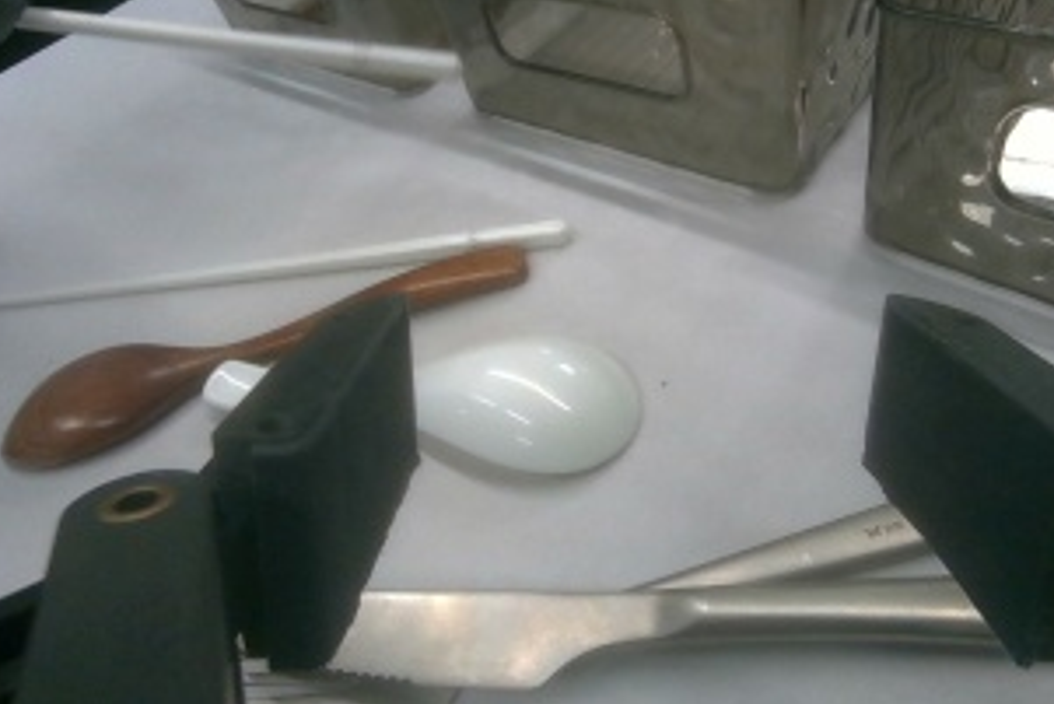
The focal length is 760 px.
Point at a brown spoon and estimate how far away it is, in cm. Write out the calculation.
Pixel: (103, 401)
Opposite edges: (5, 438), (466, 253)
Span in pixels = √((466 − 5)² + (438 − 253)²) = 497 px
True span ≈ 15.9 cm
Distance from the camera = focal length × true span ÷ span in pixels = 760 × 15.9 ÷ 497 = 24.3 cm
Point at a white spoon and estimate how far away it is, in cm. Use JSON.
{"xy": [530, 401], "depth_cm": 21.7}
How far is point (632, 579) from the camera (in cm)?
17.9
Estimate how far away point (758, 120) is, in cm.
23.0
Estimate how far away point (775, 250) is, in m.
0.236
